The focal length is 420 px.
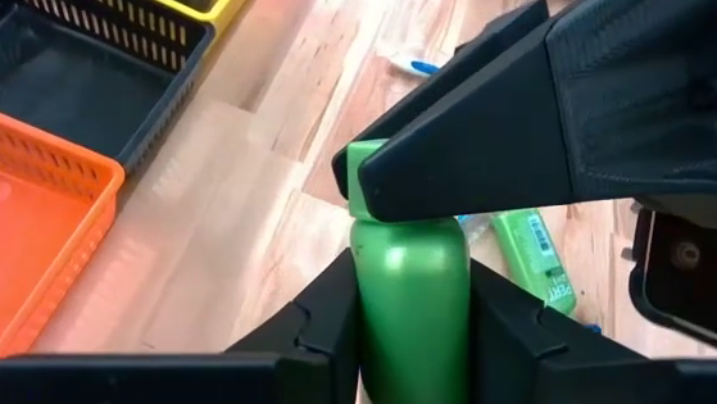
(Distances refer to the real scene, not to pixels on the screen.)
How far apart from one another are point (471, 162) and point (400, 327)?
0.110 ft

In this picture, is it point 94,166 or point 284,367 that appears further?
point 94,166

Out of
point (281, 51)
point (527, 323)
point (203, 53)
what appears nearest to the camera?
point (527, 323)

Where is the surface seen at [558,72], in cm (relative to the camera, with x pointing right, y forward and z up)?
(3.4, 6.9, 2.2)

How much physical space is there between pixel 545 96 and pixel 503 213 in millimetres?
254

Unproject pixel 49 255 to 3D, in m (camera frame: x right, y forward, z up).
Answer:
(-0.174, 0.235, -0.030)

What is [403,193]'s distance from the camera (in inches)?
2.99

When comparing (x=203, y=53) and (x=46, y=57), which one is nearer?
(x=203, y=53)

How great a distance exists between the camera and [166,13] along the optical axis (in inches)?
10.27

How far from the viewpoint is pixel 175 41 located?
27.6 cm

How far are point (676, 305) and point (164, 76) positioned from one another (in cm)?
31.6

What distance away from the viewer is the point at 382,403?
0.083m

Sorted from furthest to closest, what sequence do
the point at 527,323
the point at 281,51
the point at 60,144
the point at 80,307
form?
the point at 281,51, the point at 80,307, the point at 60,144, the point at 527,323

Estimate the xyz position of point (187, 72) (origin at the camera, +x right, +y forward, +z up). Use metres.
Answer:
(-0.102, 0.250, 0.077)

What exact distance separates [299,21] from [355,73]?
6.7 centimetres

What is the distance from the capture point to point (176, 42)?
0.277 metres

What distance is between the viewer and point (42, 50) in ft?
0.920

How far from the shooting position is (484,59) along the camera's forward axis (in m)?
0.104

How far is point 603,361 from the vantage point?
2.18 inches

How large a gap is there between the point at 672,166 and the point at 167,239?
257mm

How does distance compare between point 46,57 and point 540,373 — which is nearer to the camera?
point 540,373

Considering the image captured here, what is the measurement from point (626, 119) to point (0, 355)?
240 mm

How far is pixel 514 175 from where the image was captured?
0.240 feet
